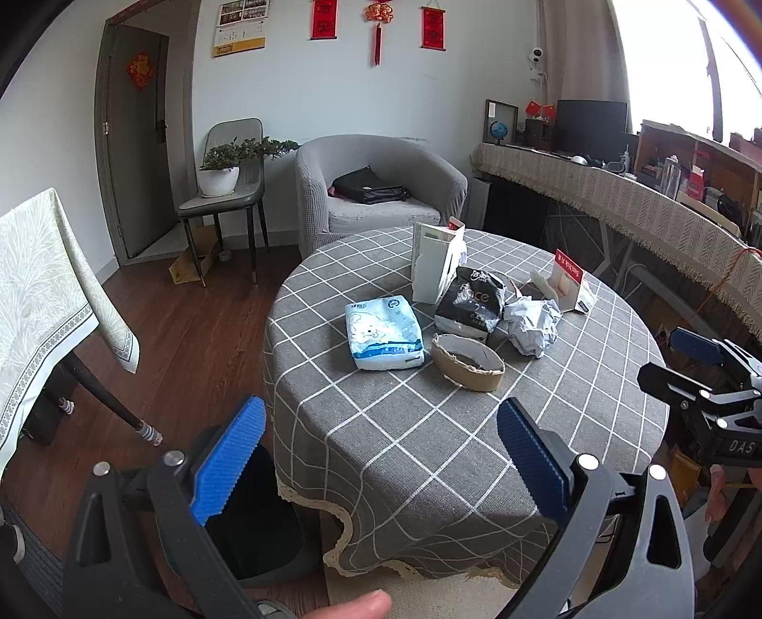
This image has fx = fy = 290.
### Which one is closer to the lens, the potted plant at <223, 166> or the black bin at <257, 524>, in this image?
black bin

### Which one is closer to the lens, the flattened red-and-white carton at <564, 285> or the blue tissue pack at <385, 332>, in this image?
blue tissue pack

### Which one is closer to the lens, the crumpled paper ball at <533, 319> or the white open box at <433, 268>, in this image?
crumpled paper ball

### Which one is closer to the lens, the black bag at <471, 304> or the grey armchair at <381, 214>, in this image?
black bag

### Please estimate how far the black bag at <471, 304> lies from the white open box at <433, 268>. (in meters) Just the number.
0.050

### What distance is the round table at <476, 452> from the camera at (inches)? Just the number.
6.5

